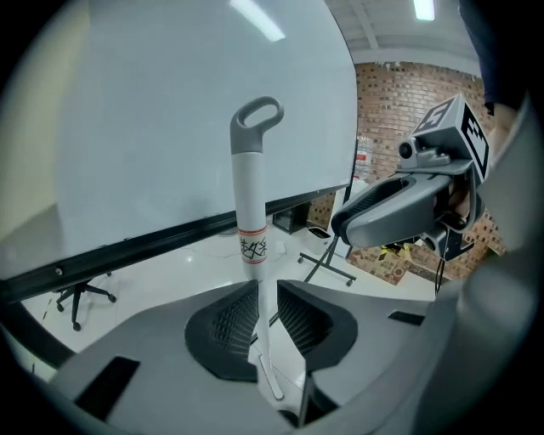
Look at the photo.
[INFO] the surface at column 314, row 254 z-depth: 1.375 m.
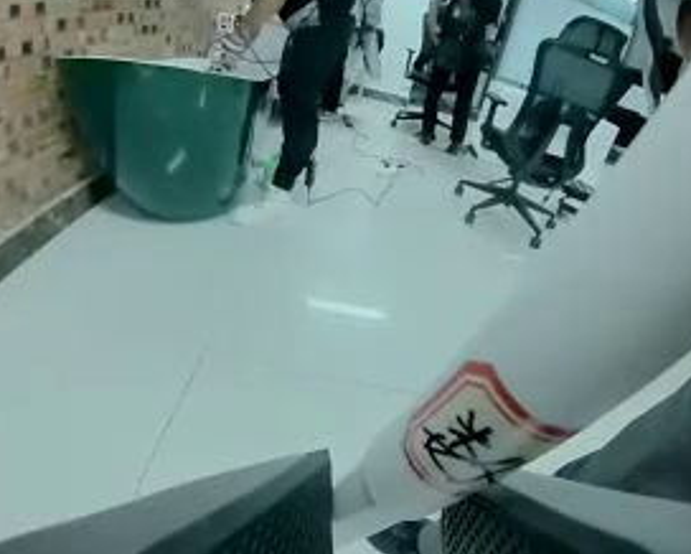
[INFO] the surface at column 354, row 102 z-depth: 3.734 m.
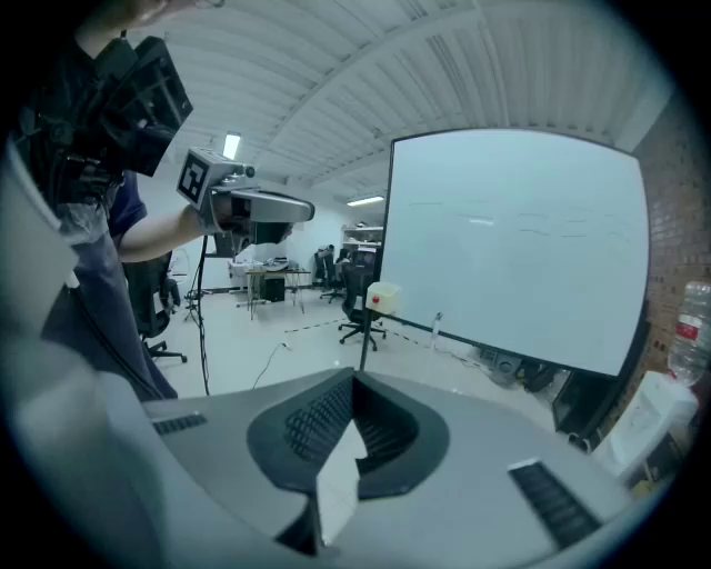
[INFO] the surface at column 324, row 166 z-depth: 3.174 m.
